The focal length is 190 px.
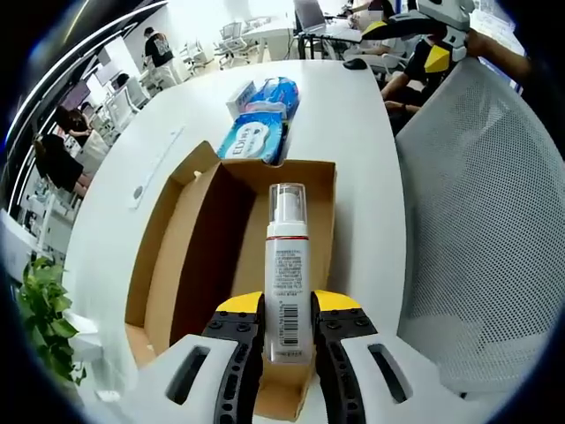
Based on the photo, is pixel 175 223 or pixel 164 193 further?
pixel 164 193

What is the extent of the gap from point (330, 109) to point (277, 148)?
0.202 meters

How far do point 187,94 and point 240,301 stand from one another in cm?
85.3

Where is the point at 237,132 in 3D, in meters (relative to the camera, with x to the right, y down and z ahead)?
(-0.106, -0.158, 0.347)

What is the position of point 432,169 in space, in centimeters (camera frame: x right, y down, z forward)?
(24.1, -7.0, 24.1)

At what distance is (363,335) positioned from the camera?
0.061 m

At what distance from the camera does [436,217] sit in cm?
22.1

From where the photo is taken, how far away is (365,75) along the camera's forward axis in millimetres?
481

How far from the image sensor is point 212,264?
0.740 feet

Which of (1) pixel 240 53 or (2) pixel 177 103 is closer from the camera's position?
(2) pixel 177 103

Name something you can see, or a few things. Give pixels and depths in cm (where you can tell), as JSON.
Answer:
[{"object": "open brown cardboard shoe box", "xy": [203, 256], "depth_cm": 21.0}, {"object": "red band", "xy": [291, 238]}]

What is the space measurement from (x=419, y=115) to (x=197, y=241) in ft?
1.390

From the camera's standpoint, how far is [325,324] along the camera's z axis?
72 millimetres

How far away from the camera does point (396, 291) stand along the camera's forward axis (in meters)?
0.216

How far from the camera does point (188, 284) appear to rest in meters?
0.182

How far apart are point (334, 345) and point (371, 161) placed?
1.067ft

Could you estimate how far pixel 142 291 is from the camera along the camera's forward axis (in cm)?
23.0

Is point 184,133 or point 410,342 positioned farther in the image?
point 184,133
